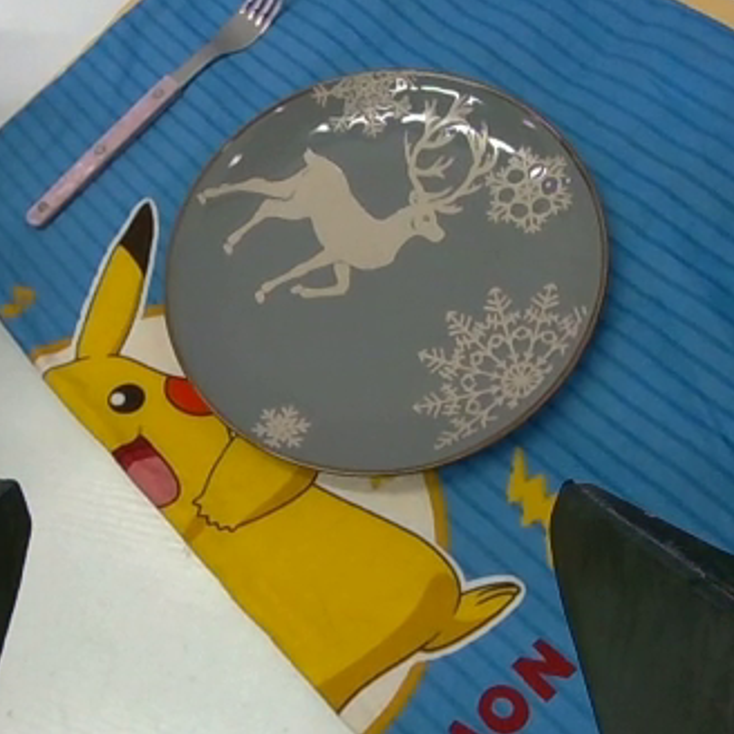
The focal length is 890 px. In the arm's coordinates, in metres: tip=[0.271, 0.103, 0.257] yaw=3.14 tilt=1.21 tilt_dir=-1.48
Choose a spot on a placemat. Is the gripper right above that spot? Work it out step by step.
Placemat: at (694, 130)
Where the gripper would land: (428, 613)
Offset right in the image ≈ 0.141 m
Offset up in the image ≈ 0.220 m
Image right, in the arm's axes = (cos(yaw), sin(yaw)) = (cos(3.14), sin(3.14)) = (-1.000, 0.002)
Image up, in the arm's axes = (-sin(yaw), cos(yaw)) = (-0.002, -1.000)
Move = offset right × image right + offset up × image up = 0.141 × (-1.000, 0.002) + 0.220 × (-0.002, -1.000) = (-0.141, -0.220) m
Goal = tip + move = (0.271, 0.103) + (-0.141, -0.220) = (0.130, -0.117) m
Length of the move = √((-0.141)² + (-0.220)²) = 0.261 m
Lined up (within 0.02 m)? 0.261 ≥ 0.02, so no
